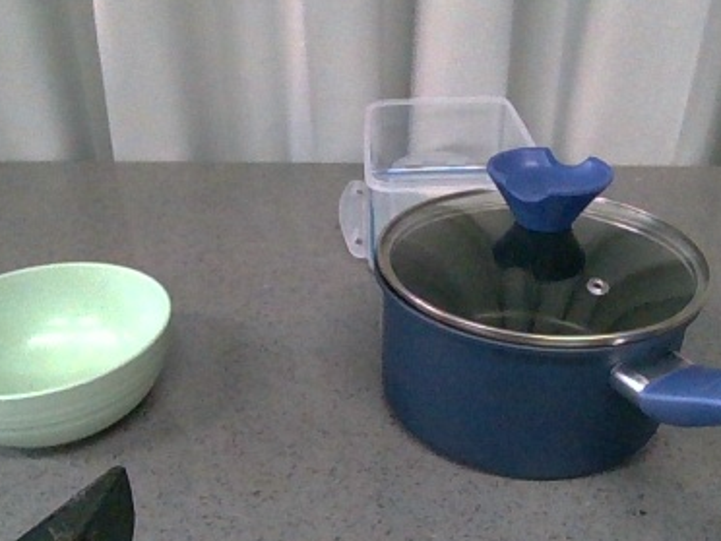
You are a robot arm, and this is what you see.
Range to the spot at pixel column 157, row 454? -> The spot at pixel column 157, row 454 lies at roughly 39.4 centimetres from the camera.
Which is further off, the spot at pixel column 502, row 413 or the spot at pixel column 59, row 14? -> Checking the spot at pixel column 502, row 413 against the spot at pixel column 59, row 14, the farther from the camera turns out to be the spot at pixel column 59, row 14.
Where along the depth axis is the spot at pixel column 518, row 412, counting from the camera? -> Relative to the camera, the spot at pixel column 518, row 412 sits at a depth of 34.9 centimetres.
depth from camera for the spot at pixel column 138, row 355 -> The z-distance from the camera to the spot at pixel column 138, row 355 is 38.0 centimetres.
